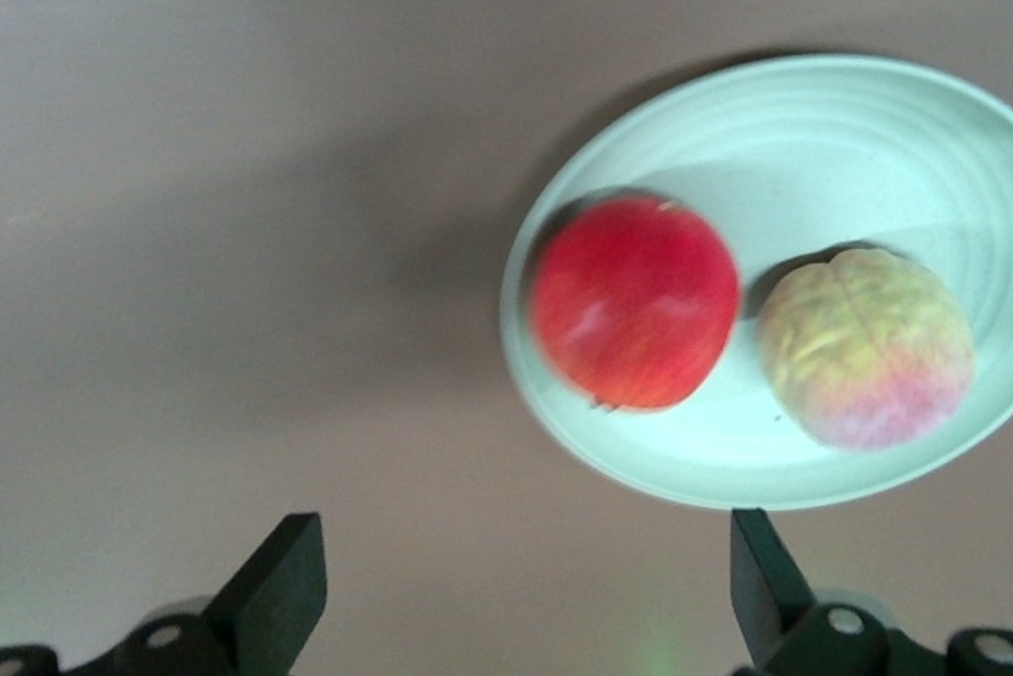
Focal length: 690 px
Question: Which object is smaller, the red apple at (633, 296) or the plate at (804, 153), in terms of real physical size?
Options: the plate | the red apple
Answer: the red apple

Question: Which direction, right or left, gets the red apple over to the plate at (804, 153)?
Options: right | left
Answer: right

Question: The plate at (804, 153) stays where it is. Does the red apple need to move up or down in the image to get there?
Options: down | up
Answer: up

